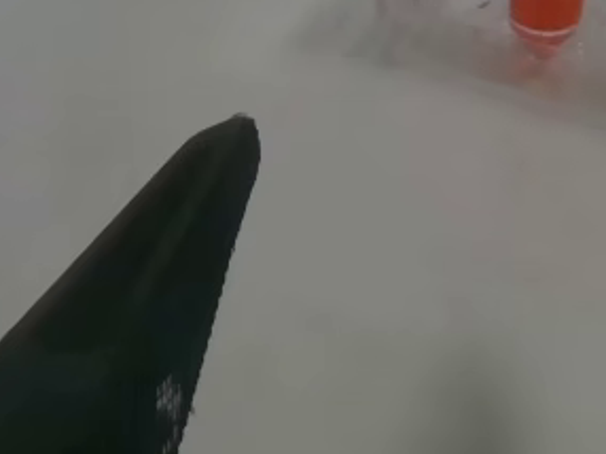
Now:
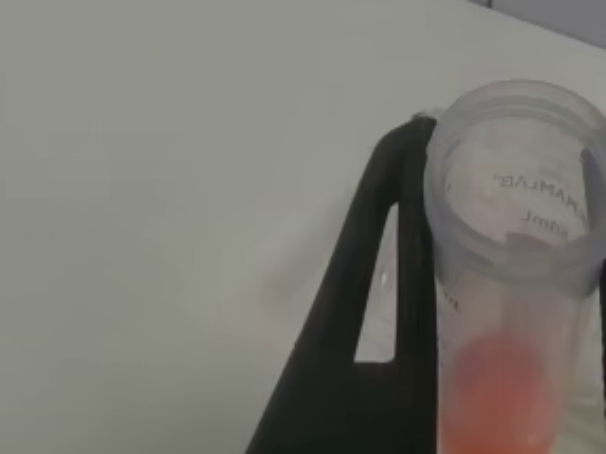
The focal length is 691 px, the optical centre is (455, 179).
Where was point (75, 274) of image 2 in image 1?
[81, 59]
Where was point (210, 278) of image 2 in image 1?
[228, 48]
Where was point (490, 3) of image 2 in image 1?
out of view
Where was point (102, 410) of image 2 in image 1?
[134, 162]
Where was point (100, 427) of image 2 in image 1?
[134, 175]
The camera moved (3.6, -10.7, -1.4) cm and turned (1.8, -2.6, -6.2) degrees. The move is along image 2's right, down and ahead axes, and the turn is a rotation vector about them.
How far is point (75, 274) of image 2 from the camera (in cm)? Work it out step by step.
Same point in image 1: (81, 59)
Lens distortion: small
Corrected for the turn = (81, 59) rotated by (-1.8, 2.6, 6.2) degrees = (136, 47)
Disparity in y = 47 - 274 = -227 px
Pixels from centre = 47 - 179 = -132 px
Depth = (focal length * move down - pixels from centre * move ahead) / disparity = (691 * (-10.7) - (-132) * (-1.4)) / (-227) = (-7393.7 - 184.8) / (-227) = -7578.5 / (-227) = 33.4 cm
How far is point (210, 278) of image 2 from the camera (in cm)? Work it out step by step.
Same point in image 1: (228, 48)
Lens distortion: small
Corrected for the turn = (228, 48) rotated by (-1.8, 2.6, 6.2) degrees = (277, 50)
Disparity in y = 50 - 278 = -228 px
Pixels from centre = 50 - 179 = -129 px
Depth = (focal length * move down - pixels from centre * move ahead) / disparity = (691 * (-10.7) - (-129) * (-1.4)) / (-228) = (-7393.7 - 180.6) / (-228) = -7574.3 / (-228) = 33.2 cm
